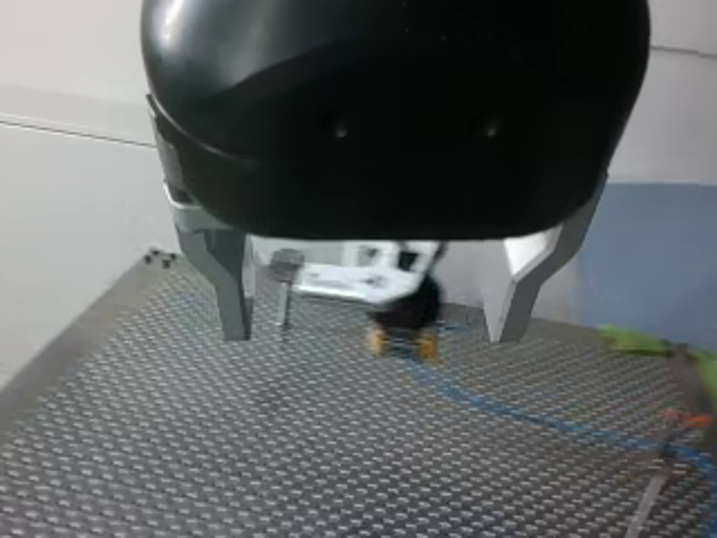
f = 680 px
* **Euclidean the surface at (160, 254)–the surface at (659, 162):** 1.09 m
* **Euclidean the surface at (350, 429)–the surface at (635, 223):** 0.80 m
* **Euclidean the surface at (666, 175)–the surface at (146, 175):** 1.13 m
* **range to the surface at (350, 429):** 0.72 m
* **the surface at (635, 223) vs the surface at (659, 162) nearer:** the surface at (635, 223)
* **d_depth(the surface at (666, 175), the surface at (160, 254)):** 0.49 m
